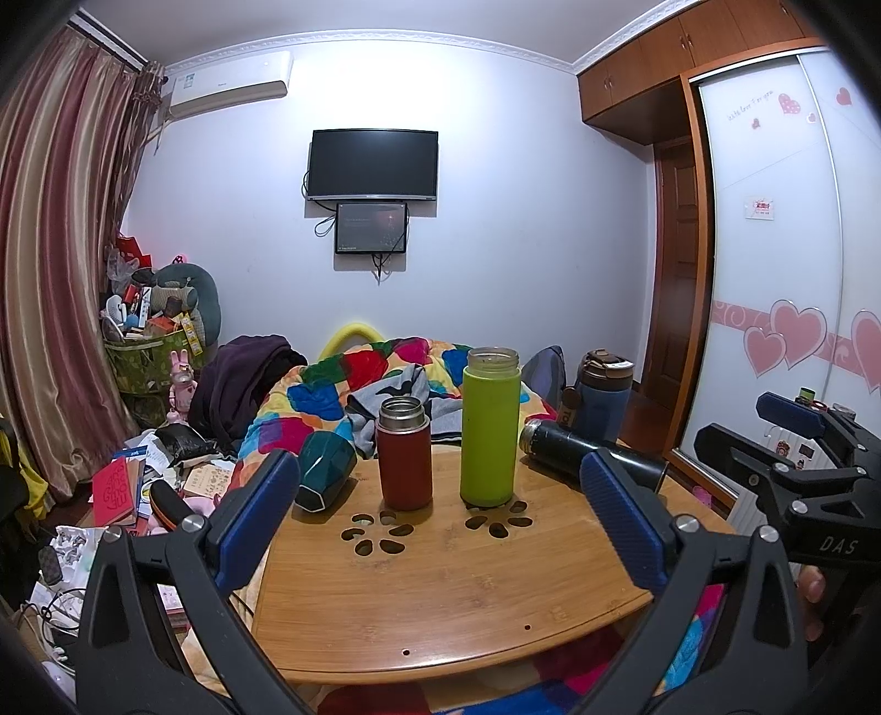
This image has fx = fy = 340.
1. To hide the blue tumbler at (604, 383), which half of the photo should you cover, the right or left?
right
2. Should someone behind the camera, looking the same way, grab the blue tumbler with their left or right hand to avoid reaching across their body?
right
